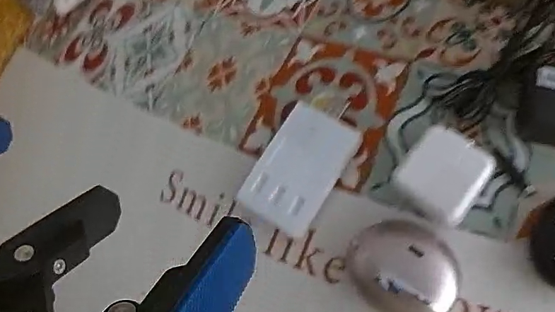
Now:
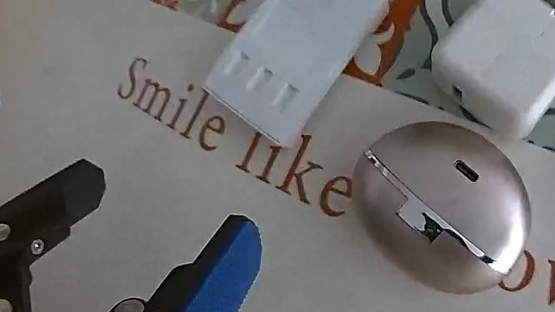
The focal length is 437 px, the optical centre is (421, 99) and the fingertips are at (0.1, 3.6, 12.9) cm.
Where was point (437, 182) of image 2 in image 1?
[398, 258]
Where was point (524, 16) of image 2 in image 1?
[450, 150]
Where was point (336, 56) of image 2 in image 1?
[329, 176]
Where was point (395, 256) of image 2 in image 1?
[377, 305]
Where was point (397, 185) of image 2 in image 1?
[373, 261]
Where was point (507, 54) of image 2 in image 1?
[439, 175]
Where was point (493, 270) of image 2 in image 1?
out of view
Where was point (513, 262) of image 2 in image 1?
[450, 307]
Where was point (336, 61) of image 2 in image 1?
[329, 180]
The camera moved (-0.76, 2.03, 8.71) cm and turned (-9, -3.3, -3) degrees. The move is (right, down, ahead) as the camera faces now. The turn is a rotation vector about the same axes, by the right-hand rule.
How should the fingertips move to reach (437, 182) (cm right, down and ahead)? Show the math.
Same point in image 1: (398, 258)
Lens distortion: too large to triangulate
Depth by eye ≈ 13.4 cm
Right of the camera = (x - centre x) · depth / focal length = (437 - 421) · 13.4 / 437 = 0.5 cm
Down from the camera = (y - centre y) · depth / focal length = (182 - 99) · 13.4 / 437 = 2.5 cm
From the fingertips = (right, down, depth) - fingertips = (0.5, 2.5, 13.4) - (0.1, 3.6, 12.9) = (0.4, -1.1, 0.5) cm
Is that point where the fingertips would close? maybe
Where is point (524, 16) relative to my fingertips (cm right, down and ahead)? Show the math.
Same point in image 1: (450, 150)
Lens distortion: small
Without the rotation = (450, 150) rotated by (9, 3.3, 3) degrees = (474, 83)
Parallax in y = 83 - 16 = 67 px
Pixels from centre = 83 - 99 = -16 px
Depth = (focal length · move down - pixels from centre · move ahead) / parallax = (437 · 2.03 - (-16) · 8.71) / 67 = (887.11 - (-139.36)) / 67 = 1026.47 / 67 = 15.3 cm
Right of the camera ≈ 3.8 cm
Down from the camera ≈ -3.0 cm
From the fingertips = (right, down, depth) - fingertips = (3.8, -3.0, 15.3) - (0.1, 3.6, 12.9) = (3.7, -6.6, 2.4) cm
Is that point where the fingertips would close? no
